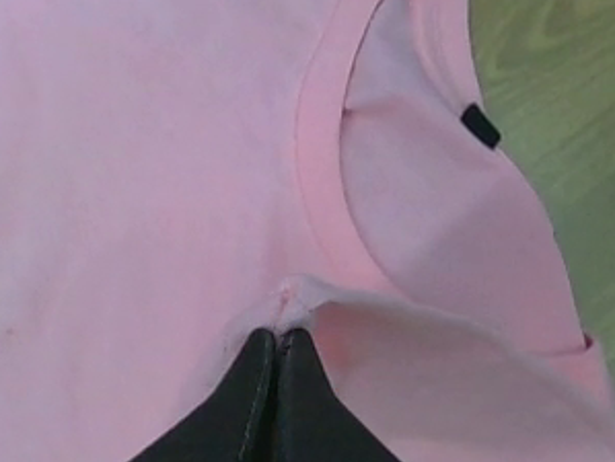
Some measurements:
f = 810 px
depth reading for the collar at pixel (317, 107) (cm): 30.5
the spot at (579, 286) depth (cm): 29.0
depth of the spot at (221, 35) (cm): 31.2
real distance the spot at (579, 286) to the collar at pixel (317, 107) (cm): 11.6
spatial distance the spot at (46, 101) to the spot at (216, 142) (cm): 7.0
